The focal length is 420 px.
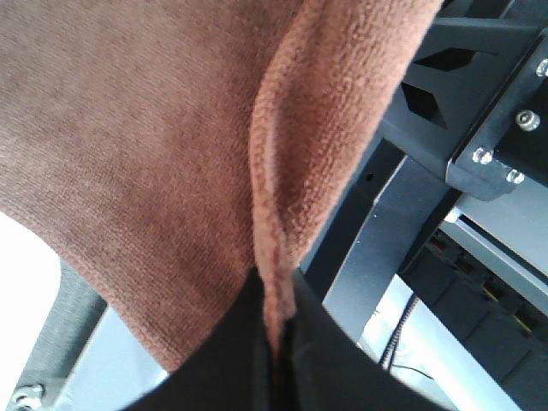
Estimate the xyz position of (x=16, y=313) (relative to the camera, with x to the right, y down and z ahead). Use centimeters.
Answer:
(-12.1, 6.0, 20.2)

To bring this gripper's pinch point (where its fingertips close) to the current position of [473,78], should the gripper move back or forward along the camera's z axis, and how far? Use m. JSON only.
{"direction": "forward", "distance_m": 0.114}

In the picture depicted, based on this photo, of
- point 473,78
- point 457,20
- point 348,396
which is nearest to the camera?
point 348,396

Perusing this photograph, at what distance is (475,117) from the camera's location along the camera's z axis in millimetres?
219

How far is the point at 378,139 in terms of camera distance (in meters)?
0.332

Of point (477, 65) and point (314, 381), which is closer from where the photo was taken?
point (314, 381)

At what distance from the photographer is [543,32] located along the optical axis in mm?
205

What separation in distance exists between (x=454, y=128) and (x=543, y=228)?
124mm

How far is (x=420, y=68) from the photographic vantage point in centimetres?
29.3

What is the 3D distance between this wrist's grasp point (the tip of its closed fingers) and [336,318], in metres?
0.228

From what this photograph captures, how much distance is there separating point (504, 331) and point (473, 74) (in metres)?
0.175

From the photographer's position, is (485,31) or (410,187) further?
(410,187)

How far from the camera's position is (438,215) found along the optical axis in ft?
1.134

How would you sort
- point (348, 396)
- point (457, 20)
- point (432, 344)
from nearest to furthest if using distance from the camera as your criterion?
point (348, 396)
point (457, 20)
point (432, 344)

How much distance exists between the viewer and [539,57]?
20.5 centimetres

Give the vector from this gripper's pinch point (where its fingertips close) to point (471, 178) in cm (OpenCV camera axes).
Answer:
(10.9, -3.6, 11.2)

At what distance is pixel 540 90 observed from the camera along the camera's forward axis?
0.688 feet

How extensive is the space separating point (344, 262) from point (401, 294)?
96 millimetres

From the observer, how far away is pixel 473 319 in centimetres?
30.7

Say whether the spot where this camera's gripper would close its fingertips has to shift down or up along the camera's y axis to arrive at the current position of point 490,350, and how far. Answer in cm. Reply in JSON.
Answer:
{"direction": "down", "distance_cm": 8.0}

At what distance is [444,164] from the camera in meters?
0.226

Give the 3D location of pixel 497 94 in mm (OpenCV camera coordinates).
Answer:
(113, -46, 214)

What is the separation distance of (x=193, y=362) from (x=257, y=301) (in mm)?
25

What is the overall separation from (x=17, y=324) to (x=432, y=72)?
276 mm

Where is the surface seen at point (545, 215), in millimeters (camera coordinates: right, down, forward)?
(187, 19, 292)

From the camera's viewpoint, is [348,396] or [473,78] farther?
[473,78]

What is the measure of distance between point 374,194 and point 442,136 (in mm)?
89
